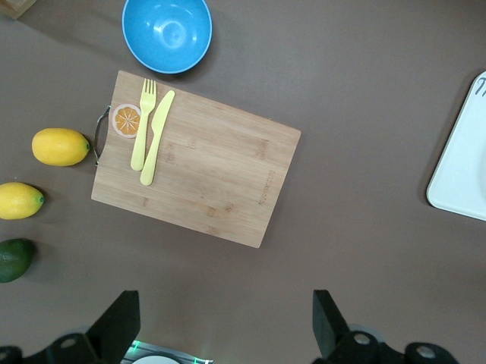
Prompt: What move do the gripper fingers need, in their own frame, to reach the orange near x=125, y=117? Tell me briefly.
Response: Move the gripper 7.7 inches to the left, 5.9 inches up and 13.8 inches forward.

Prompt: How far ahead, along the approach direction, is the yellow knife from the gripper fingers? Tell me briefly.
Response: 13.9 inches.

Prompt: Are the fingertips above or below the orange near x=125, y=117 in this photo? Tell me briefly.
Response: In the photo, the fingertips are below the orange near x=125, y=117.

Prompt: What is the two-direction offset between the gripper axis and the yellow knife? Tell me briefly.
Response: I'd say 5.4 inches to the left and 5.7 inches up.

